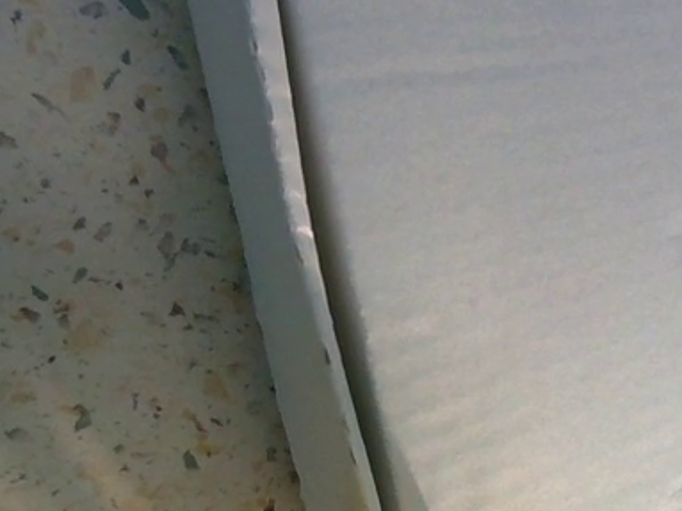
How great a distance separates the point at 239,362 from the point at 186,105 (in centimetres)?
4.0

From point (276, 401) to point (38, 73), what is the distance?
59 millimetres

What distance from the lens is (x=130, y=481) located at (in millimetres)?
100

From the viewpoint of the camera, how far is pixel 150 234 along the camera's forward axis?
0.345 feet

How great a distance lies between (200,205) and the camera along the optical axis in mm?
109

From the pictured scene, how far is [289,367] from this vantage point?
100 mm

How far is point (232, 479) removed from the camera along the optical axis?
0.350ft

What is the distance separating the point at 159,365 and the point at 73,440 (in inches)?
0.61

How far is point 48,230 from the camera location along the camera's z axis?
9.9 centimetres

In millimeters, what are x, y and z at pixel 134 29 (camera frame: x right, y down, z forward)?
(-30, -33, 107)

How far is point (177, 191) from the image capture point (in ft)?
0.354

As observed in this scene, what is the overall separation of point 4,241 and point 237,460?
4.6 centimetres

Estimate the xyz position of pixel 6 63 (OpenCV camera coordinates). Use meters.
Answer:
(-0.045, -0.026, 0.099)

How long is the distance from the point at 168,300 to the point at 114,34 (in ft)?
0.130

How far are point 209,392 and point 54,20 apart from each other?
5.8 cm

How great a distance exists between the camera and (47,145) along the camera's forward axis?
0.100m

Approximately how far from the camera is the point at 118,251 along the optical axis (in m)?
0.103

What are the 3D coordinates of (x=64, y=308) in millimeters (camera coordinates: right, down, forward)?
(-38, 8, 99)
